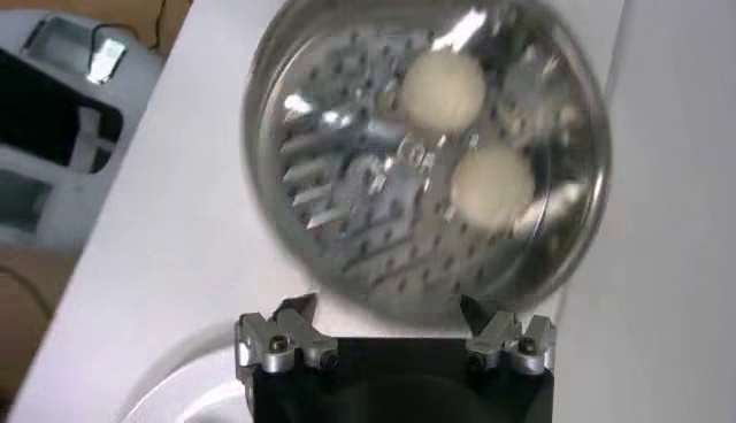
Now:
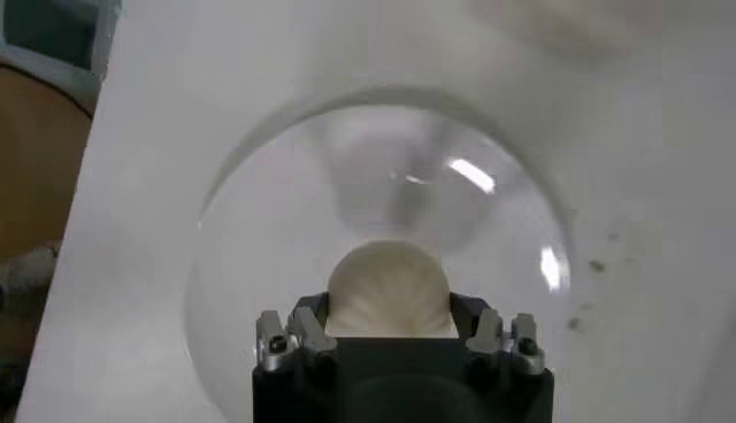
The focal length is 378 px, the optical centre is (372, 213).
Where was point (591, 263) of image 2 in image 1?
out of view
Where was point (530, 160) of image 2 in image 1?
hidden
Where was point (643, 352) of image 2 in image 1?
out of view
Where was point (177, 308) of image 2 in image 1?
out of view
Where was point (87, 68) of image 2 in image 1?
[32, 231]
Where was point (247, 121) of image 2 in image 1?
[159, 349]
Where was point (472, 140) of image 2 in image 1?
hidden
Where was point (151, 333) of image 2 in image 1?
out of view
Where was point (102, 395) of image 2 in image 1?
out of view
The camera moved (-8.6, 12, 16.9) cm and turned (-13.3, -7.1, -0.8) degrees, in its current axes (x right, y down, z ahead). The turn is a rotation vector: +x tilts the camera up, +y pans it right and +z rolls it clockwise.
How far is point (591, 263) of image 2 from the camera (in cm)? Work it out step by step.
In image 1: out of view, so can't triangulate
Estimated depth: about 34.2 cm
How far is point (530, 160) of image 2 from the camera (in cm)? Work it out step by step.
In image 1: hidden, so can't triangulate
Estimated depth: about 32.4 cm
